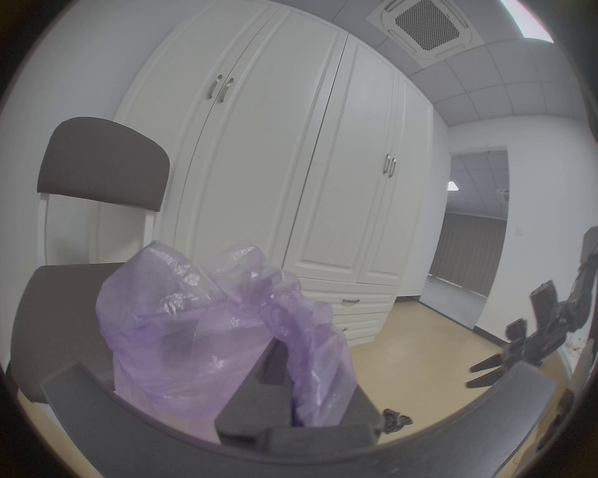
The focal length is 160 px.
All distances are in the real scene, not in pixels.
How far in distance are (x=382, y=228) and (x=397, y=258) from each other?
0.243m

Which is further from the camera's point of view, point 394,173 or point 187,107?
point 394,173

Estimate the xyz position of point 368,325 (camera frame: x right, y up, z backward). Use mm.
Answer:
(427, -527, -877)

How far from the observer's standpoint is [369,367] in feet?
2.338

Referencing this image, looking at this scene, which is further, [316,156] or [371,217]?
[371,217]

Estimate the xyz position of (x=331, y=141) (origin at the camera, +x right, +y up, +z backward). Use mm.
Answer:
(129, 389, -572)

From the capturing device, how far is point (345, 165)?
614 mm

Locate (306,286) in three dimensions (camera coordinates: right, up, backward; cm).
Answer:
(3.0, -18.8, -64.2)

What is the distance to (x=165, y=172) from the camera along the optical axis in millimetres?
376

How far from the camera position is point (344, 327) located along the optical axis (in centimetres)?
79.7

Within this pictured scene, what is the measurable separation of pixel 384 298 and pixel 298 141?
94.3 cm

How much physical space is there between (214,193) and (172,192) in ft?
0.464

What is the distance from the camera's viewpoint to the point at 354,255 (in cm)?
72.1

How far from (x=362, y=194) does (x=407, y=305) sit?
77.18 inches

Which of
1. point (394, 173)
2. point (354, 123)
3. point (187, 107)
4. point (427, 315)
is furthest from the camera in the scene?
point (427, 315)

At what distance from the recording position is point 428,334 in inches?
44.54

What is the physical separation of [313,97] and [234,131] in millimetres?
345

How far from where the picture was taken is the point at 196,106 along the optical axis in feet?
1.271

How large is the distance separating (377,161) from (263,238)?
2.040ft

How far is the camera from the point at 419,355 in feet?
2.731

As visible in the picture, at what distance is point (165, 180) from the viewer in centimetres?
38.2

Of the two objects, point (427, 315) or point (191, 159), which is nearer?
point (191, 159)

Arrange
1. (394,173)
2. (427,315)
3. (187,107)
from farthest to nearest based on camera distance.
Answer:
(427,315) > (394,173) > (187,107)
